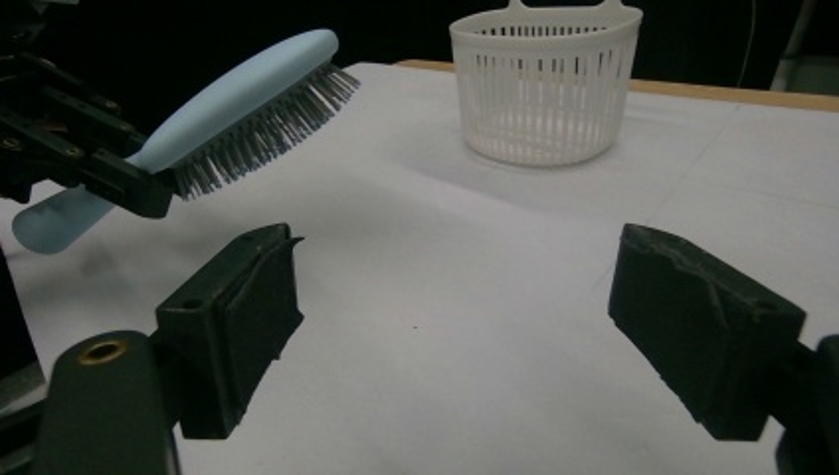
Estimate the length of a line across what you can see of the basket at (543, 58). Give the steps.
Real span ≈ 11.9 cm
Opposite edges: (458, 83), (626, 83)
Span in pixels = 626 - 458 = 168 px
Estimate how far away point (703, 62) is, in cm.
141.6
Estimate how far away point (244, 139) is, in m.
0.211
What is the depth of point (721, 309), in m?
0.070
